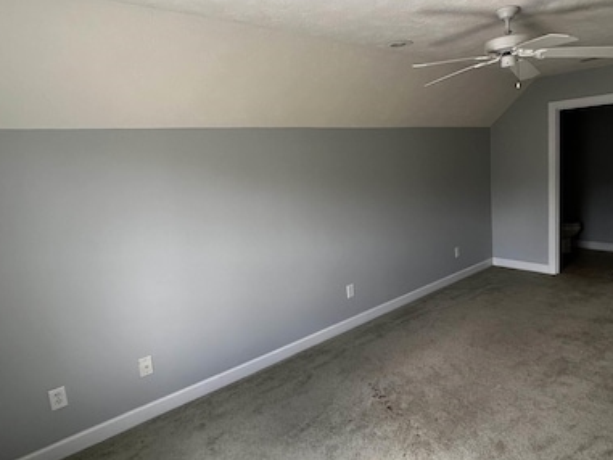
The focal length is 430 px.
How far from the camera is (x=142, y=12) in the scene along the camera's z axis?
216 cm

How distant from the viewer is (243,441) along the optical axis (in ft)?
8.35

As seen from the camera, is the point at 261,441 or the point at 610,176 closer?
the point at 261,441

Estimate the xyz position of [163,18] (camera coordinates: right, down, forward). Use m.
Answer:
(-0.69, -1.06, 2.23)

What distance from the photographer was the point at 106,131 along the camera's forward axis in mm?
2606

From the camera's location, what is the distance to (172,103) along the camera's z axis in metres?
2.67

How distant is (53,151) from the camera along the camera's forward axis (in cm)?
246

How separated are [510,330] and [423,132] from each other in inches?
84.1

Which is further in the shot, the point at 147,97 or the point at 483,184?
the point at 483,184

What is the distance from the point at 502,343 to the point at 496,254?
229cm

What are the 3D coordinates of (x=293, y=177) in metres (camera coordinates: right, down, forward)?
(-0.07, -0.42, 3.43)

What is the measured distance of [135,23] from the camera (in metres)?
2.20

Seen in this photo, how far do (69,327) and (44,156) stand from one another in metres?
0.93

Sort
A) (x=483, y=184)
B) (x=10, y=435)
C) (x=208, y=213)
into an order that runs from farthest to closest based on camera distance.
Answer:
(x=483, y=184) → (x=208, y=213) → (x=10, y=435)

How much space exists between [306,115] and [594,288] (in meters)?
3.53

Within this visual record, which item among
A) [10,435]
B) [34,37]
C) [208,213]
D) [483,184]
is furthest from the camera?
[483,184]

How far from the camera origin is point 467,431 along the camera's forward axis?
7.75 feet

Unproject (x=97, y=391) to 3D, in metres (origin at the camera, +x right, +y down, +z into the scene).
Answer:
(-1.18, 0.93, 2.71)

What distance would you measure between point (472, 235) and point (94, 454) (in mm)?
4190

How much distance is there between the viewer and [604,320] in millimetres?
3482

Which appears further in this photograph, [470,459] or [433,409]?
[433,409]

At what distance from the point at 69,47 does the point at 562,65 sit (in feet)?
13.6

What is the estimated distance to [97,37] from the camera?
85.6 inches
